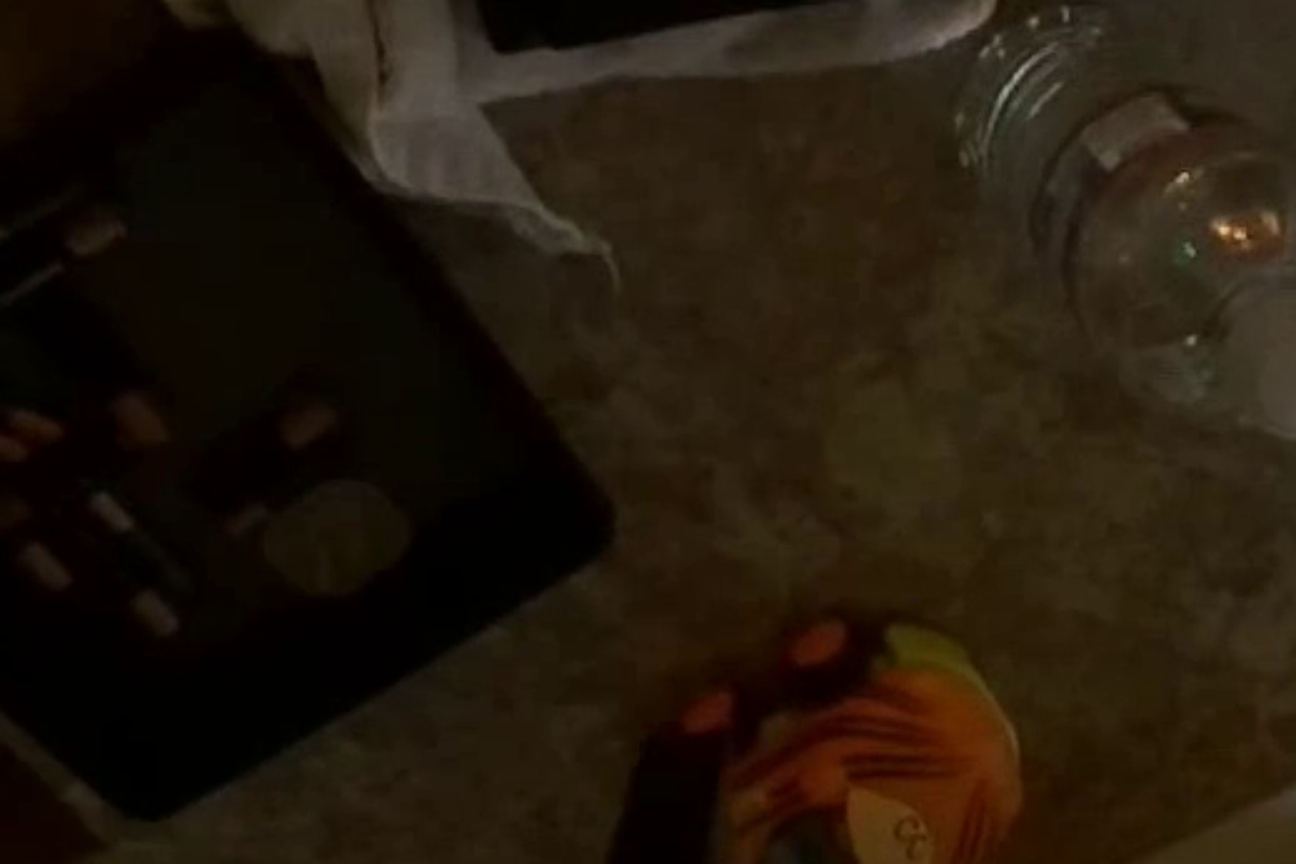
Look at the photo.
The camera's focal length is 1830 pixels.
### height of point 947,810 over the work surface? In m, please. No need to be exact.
0.06 meters.

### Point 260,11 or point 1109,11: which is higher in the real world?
Point 260,11.

